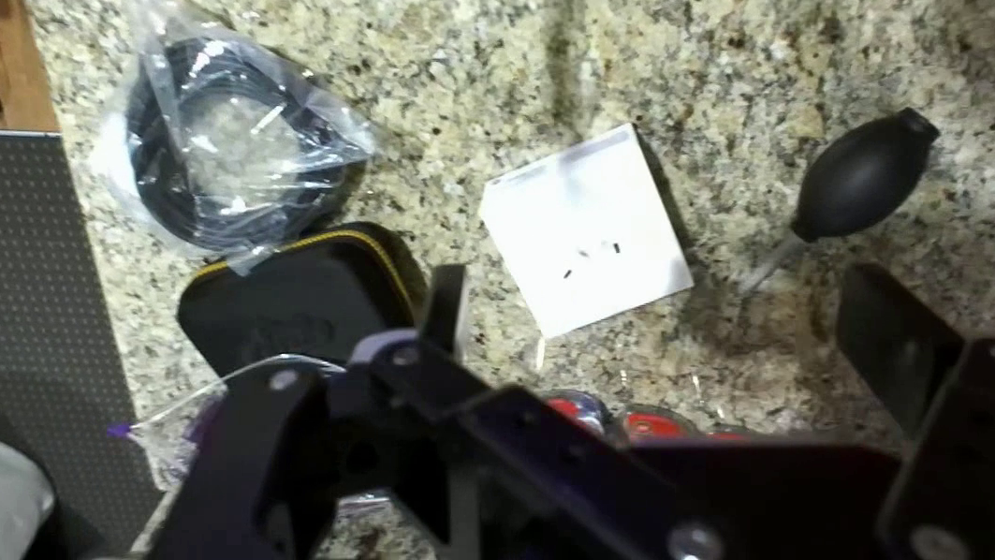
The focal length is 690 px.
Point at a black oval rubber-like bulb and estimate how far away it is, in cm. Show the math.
Pixel: (865, 174)
Endpoints: (830, 145), (894, 209)
Size in pixels = sqrt((894 - 830)^2 + (209 - 145)^2) = 91 px
Actual size ≈ 5.0 cm
Depth = focal length * actual size / size in pixels = 690 * 5.0 / 91 = 37.9 cm
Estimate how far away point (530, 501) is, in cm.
8.2
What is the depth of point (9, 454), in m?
1.67
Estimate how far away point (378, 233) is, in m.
0.45
